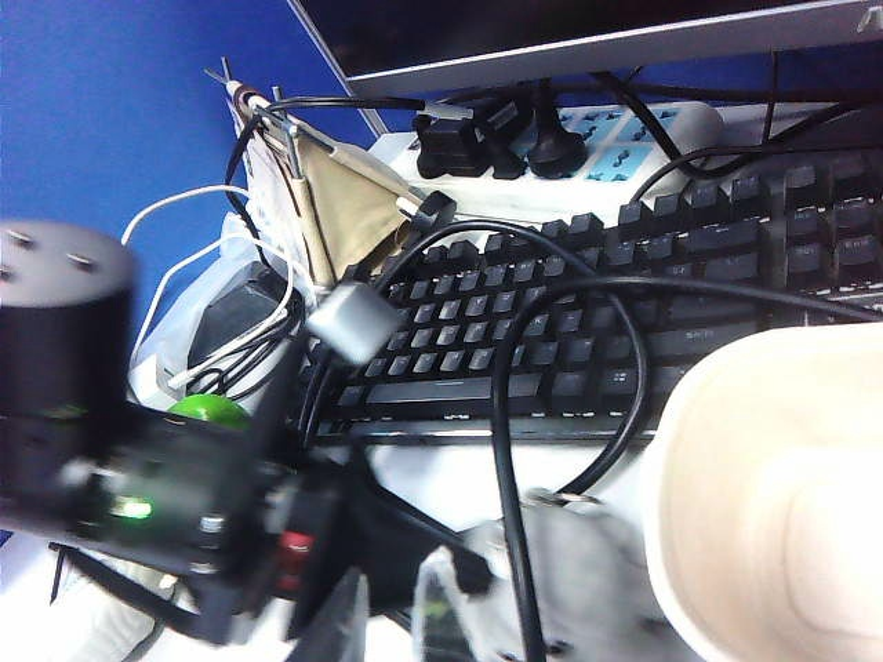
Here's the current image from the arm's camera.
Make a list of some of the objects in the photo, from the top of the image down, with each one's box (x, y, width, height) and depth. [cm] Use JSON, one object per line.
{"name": "computer monitor", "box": [288, 0, 595, 95], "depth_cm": 36.7}
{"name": "black power plug", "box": [527, 80, 61, 99], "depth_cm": 41.4}
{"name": "white power strip", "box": [371, 102, 352, 124], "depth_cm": 41.1}
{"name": "beige fabric bag", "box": [247, 116, 175, 171], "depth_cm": 46.1}
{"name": "black keyboard", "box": [319, 157, 564, 288], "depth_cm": 29.8}
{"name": "white cable", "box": [131, 233, 178, 155], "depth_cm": 52.1}
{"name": "white bowl", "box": [643, 324, 240, 338], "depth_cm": 22.7}

